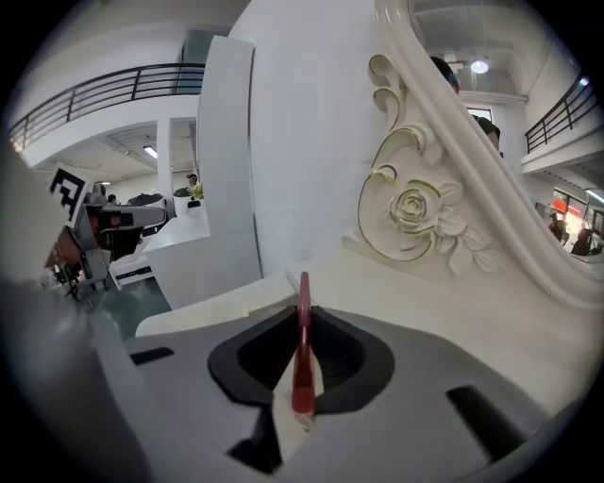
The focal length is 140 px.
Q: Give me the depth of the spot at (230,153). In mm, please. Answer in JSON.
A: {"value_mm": 596}
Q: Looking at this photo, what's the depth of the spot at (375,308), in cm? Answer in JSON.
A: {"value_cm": 12.8}
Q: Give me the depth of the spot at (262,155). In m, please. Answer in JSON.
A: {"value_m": 0.550}
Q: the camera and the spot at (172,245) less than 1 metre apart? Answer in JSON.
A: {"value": true}
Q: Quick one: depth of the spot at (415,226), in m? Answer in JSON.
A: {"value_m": 0.142}
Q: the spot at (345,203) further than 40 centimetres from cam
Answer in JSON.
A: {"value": false}
